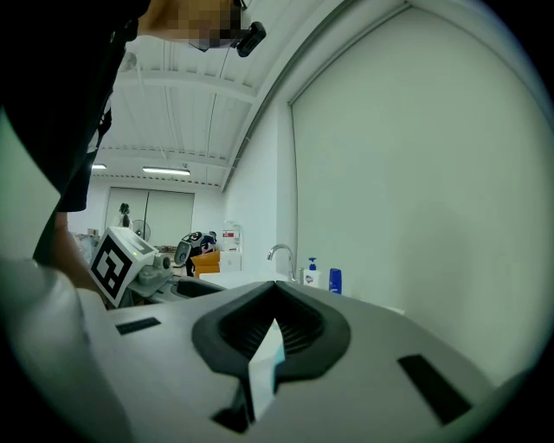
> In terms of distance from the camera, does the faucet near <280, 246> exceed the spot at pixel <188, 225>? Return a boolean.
false
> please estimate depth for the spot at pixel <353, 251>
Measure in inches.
That's 23.4 in.
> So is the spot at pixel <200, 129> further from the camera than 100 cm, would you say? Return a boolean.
true
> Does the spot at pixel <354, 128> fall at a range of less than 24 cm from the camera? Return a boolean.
false
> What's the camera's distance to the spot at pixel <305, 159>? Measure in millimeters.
About 962 mm.
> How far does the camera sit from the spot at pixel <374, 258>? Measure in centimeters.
The depth is 49.8 cm.
